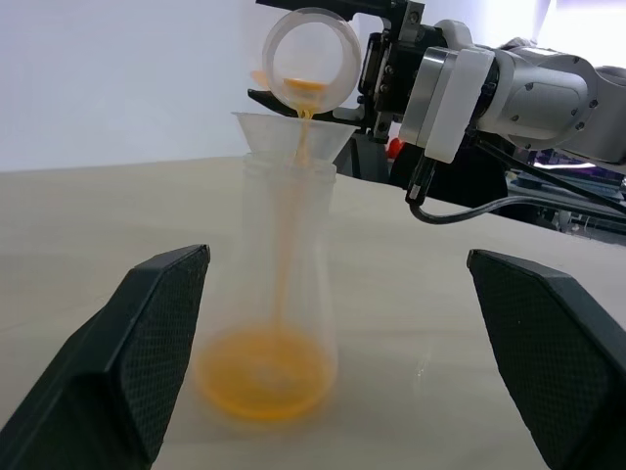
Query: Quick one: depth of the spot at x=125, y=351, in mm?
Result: about 58 millimeters
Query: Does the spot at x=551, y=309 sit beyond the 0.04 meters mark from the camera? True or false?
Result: true
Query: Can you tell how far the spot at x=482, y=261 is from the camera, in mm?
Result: about 93 millimeters
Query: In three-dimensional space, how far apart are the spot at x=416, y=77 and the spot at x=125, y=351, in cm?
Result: about 18.2 centimeters
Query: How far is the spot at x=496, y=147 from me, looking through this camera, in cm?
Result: about 27.4 centimeters
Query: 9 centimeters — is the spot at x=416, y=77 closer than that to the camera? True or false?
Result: false
